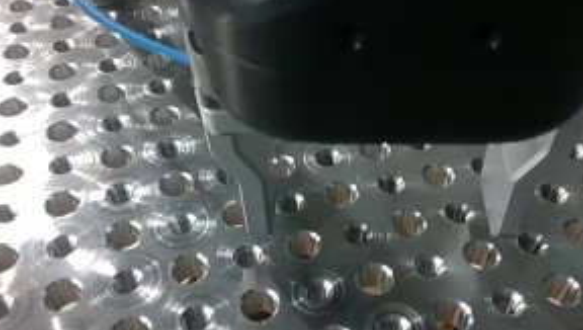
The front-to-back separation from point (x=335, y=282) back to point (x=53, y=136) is 4 cm.
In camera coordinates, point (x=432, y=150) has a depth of 18 cm.
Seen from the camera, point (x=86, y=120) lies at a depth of 19 cm.
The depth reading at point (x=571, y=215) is 16 cm.
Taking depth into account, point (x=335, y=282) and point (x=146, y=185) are 6 cm apart.
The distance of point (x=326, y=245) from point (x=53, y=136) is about 9 cm.
